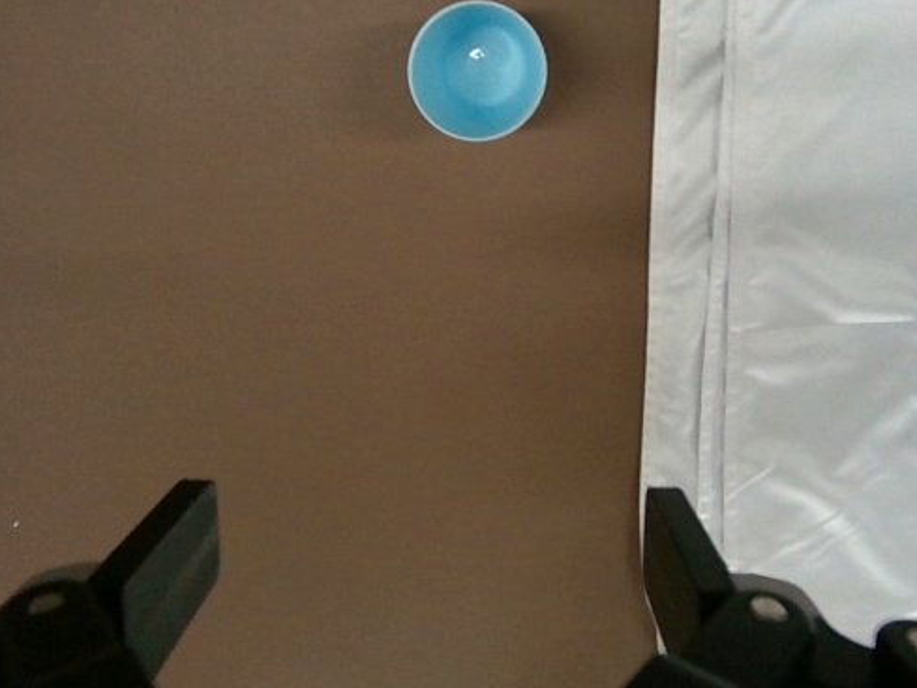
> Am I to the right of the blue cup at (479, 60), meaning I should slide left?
no
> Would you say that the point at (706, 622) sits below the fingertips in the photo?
yes
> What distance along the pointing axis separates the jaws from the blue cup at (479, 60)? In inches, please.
12.5
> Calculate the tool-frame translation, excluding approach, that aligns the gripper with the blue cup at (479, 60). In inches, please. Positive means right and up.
[0.4, 6.1]
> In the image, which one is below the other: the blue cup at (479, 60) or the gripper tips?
the gripper tips
